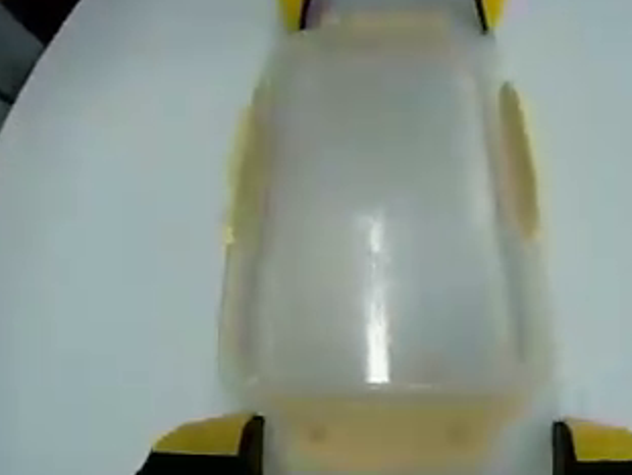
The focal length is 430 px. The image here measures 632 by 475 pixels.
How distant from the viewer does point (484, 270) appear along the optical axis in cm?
14.5

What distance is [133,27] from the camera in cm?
24.1

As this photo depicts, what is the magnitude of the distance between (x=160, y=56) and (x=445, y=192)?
6.94 inches

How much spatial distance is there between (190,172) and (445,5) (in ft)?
0.545

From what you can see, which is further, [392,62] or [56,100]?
[56,100]

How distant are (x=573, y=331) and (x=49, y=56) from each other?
1.149 ft

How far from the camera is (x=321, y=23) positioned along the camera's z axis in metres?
0.214

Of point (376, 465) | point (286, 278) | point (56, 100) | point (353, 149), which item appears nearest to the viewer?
point (376, 465)

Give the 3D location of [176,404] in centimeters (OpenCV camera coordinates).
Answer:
(-5.2, 5.8, 14.0)

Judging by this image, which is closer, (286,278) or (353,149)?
(286,278)

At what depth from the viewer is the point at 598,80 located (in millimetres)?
179

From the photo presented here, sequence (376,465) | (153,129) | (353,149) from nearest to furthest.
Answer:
(376,465) → (353,149) → (153,129)

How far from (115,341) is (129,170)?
0.257 ft

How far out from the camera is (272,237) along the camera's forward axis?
0.162 metres

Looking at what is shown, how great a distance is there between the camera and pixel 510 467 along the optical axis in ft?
0.379

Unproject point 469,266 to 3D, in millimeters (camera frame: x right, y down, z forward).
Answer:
(55, 10, 147)

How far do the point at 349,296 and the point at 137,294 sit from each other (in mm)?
84

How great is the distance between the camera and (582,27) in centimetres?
19.8

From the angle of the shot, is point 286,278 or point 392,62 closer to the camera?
point 286,278

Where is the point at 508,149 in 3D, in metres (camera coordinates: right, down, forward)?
(0.080, -0.037, 0.166)

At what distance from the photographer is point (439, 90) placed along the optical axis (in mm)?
183

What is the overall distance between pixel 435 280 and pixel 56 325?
0.516 feet

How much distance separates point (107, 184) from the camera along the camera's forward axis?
7.30 inches
